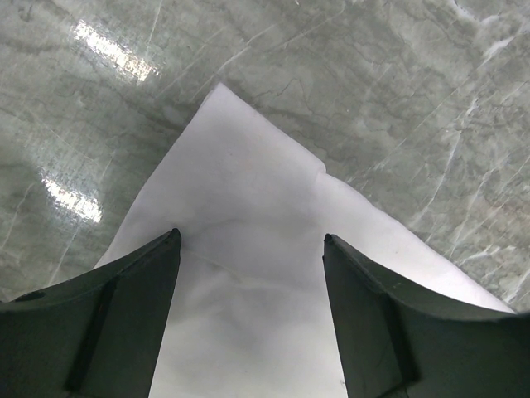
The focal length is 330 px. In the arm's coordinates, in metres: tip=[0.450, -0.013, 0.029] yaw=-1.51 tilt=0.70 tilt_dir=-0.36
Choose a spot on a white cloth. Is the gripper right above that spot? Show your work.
White cloth: at (252, 202)
Where the gripper would land: (243, 230)
Gap right in the image ≈ 0.005 m
Gap up in the image ≈ 0.015 m
Image right, in the arm's axes = (cos(yaw), sin(yaw)) = (cos(-1.51), sin(-1.51)) = (0.061, -0.998)
Image up, in the arm's axes = (-sin(yaw), cos(yaw)) = (0.998, 0.061)
Move = gap right * image right + gap up * image up = 0.005 * (0.061, -0.998) + 0.015 * (0.998, 0.061) = (0.015, -0.004) m
New position = tip + move = (0.450, -0.013) + (0.015, -0.004) = (0.465, -0.017) m
Length of the move = sqrt(0.015^2 + (-0.004)^2) = 0.016 m
Lined up (within 0.02 m)? 0.016 < 0.02, so yes
